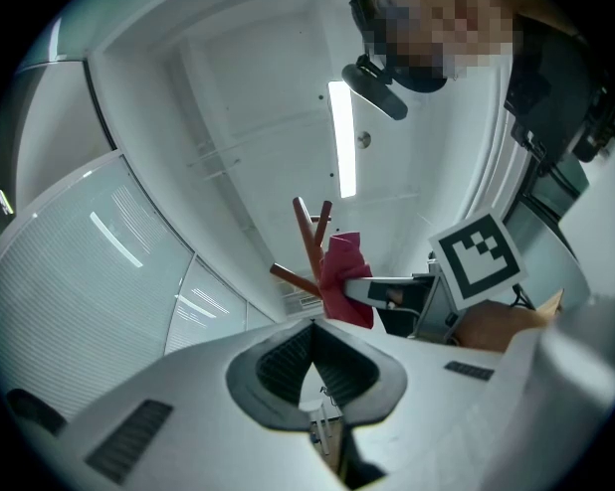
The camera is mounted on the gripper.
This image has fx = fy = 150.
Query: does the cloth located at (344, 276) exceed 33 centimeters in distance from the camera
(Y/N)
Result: N
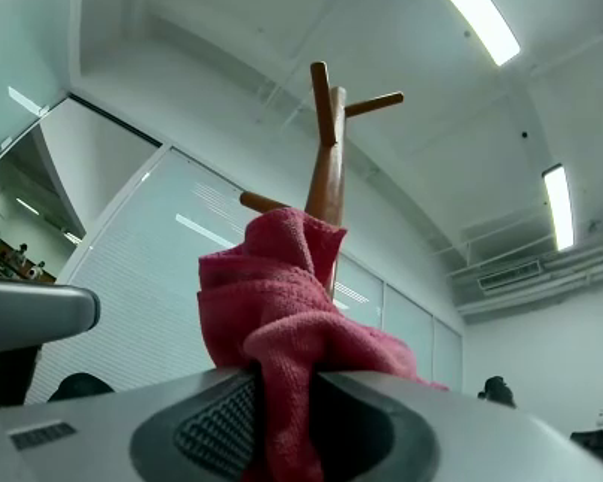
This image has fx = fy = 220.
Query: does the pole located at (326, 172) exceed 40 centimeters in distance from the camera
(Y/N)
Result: N
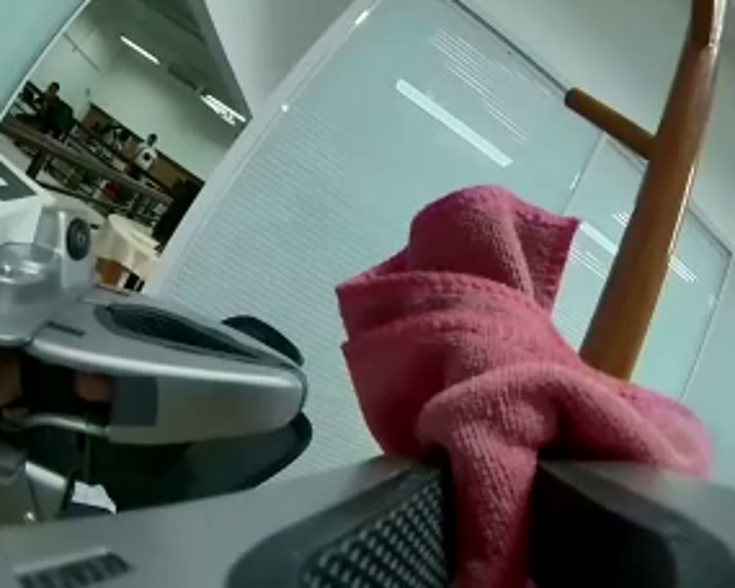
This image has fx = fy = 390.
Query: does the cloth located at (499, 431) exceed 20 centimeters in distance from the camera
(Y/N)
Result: N
